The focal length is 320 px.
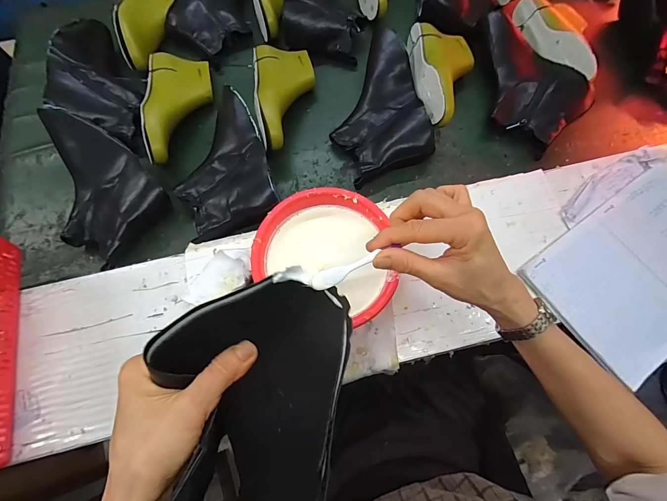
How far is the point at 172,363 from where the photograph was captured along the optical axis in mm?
229

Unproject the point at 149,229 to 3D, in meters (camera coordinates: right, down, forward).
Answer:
(-0.310, -0.035, 0.538)

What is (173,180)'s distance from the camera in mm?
588

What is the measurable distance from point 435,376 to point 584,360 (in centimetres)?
23.2

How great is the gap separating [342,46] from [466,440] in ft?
2.356

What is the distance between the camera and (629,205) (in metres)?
0.504

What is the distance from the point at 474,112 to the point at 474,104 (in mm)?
19

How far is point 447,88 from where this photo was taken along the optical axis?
54.3 cm

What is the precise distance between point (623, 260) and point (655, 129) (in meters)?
0.316

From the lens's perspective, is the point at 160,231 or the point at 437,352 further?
the point at 160,231

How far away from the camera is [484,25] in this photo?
637 millimetres

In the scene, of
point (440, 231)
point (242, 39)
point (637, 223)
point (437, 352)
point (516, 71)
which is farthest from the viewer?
point (242, 39)

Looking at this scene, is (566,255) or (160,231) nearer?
(566,255)

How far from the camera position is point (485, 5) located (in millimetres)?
646

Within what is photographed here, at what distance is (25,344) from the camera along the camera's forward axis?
45.9 cm

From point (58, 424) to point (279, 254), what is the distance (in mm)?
379

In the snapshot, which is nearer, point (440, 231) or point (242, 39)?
point (440, 231)

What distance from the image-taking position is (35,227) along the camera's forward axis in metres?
0.567

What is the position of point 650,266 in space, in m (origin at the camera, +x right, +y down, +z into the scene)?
(0.469, 0.023, 0.473)

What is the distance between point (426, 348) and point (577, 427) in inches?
7.03

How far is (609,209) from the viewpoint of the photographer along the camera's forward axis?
503 mm

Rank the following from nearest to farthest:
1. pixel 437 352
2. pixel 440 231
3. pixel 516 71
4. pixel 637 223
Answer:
1. pixel 440 231
2. pixel 437 352
3. pixel 637 223
4. pixel 516 71

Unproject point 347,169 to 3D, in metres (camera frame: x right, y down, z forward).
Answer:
(0.026, -0.148, 0.580)
